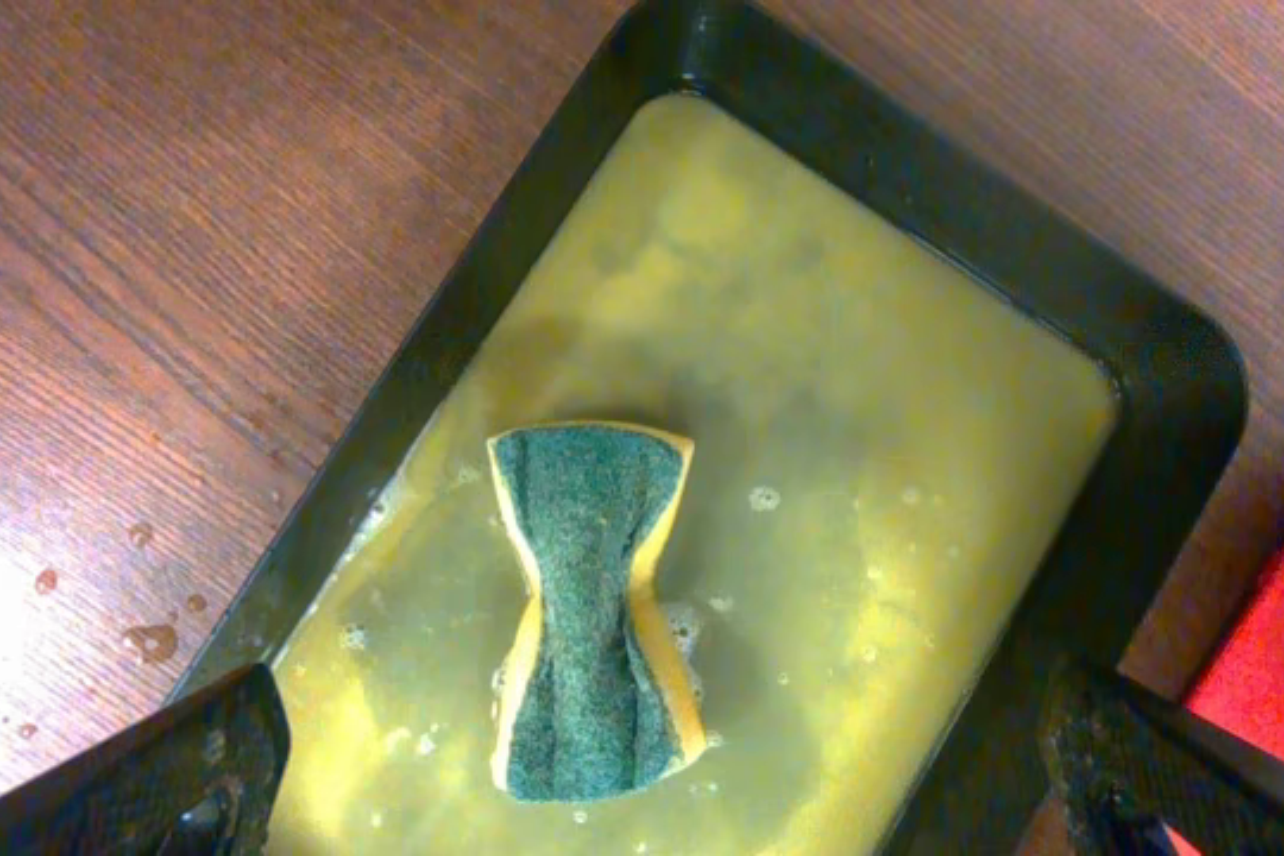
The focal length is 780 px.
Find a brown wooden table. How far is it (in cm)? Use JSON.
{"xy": [146, 238], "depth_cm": 20.8}
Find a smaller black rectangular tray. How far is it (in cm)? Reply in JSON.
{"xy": [1144, 357], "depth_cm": 22.2}
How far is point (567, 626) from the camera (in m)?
0.184
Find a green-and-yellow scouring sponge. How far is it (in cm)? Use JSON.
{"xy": [593, 605], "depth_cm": 18.5}
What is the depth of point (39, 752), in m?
0.199
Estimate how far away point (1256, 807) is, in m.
0.062
